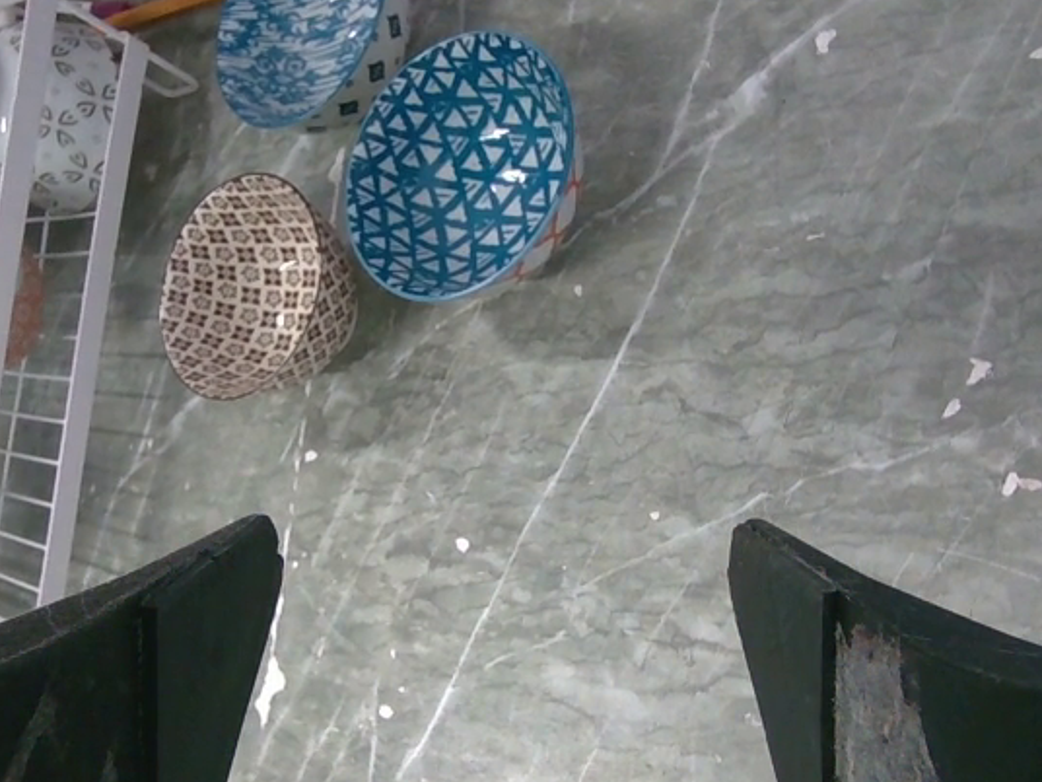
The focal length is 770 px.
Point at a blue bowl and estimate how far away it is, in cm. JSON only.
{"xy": [463, 154], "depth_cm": 36.7}
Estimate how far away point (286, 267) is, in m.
0.423
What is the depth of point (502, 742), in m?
0.345
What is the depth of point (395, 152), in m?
0.358
